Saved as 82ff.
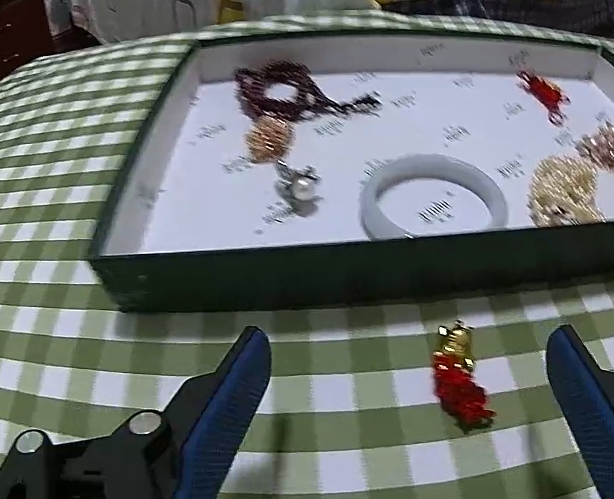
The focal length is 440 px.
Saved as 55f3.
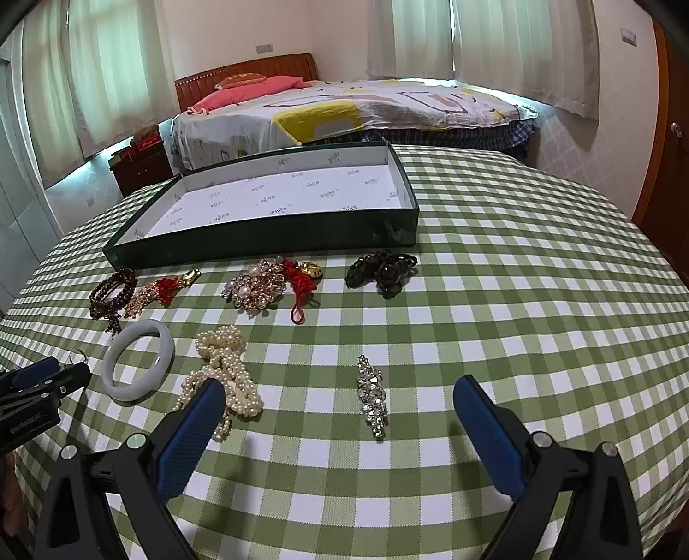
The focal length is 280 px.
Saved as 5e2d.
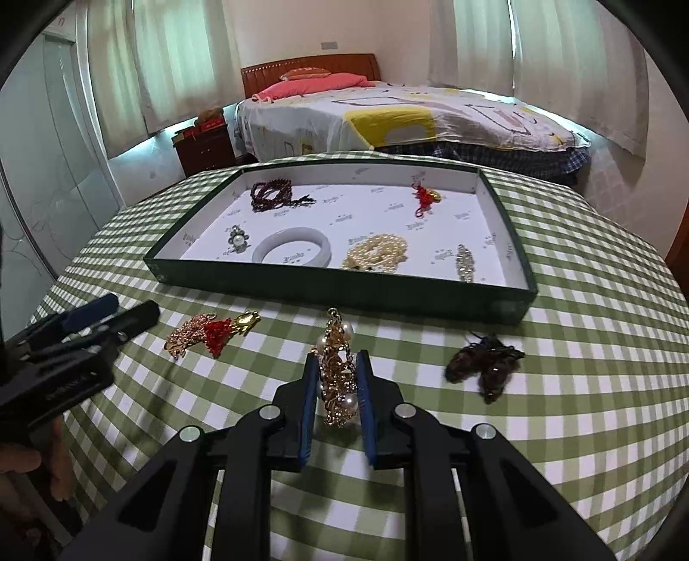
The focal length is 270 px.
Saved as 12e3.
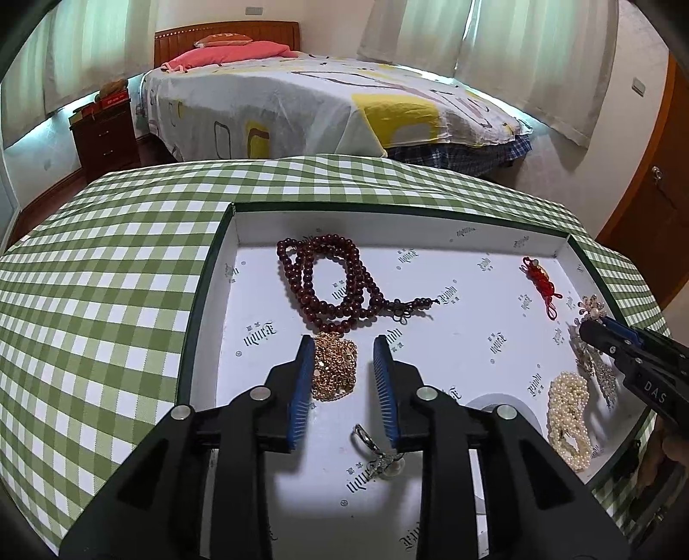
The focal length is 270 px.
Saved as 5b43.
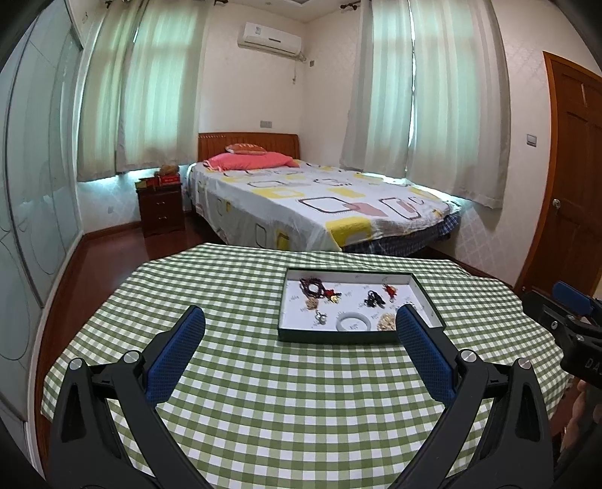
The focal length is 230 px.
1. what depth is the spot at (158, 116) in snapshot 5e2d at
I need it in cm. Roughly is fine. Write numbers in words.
one hundred forty-four centimetres
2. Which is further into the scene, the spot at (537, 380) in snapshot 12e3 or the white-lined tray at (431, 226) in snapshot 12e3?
the white-lined tray at (431, 226) in snapshot 12e3
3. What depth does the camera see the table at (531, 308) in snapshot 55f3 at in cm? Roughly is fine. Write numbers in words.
seventeen centimetres
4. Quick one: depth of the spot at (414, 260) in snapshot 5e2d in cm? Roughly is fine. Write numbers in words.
twenty-one centimetres
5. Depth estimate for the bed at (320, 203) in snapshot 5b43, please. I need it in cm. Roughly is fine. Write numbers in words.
one hundred one centimetres
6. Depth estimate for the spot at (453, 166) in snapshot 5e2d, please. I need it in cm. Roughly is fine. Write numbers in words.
twenty-seven centimetres
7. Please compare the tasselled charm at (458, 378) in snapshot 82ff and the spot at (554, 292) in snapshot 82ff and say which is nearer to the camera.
the tasselled charm at (458, 378) in snapshot 82ff
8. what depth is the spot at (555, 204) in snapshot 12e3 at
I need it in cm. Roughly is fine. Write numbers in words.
forty-two centimetres
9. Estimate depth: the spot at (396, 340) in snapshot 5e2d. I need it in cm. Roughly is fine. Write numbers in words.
sixteen centimetres
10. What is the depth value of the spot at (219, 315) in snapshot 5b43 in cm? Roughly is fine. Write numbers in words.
forty-four centimetres
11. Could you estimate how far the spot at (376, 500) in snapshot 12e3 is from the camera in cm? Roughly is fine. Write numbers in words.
nine centimetres
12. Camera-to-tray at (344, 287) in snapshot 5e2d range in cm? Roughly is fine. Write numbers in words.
seventeen centimetres
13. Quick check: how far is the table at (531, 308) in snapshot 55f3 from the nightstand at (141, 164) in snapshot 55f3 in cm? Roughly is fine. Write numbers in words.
two hundred thirty-seven centimetres
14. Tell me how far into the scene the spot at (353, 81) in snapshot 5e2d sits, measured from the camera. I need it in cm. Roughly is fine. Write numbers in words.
one hundred sixty-one centimetres
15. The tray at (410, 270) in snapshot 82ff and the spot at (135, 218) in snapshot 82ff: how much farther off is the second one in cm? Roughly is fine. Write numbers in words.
four centimetres
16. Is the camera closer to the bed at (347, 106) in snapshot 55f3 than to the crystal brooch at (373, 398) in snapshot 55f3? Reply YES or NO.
NO
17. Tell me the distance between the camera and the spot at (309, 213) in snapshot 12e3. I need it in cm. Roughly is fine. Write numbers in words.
seventeen centimetres
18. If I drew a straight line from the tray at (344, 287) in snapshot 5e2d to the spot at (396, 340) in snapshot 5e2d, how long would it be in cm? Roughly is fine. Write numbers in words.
five centimetres
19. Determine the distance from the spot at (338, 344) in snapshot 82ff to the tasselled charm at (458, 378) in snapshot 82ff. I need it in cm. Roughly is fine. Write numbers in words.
five centimetres
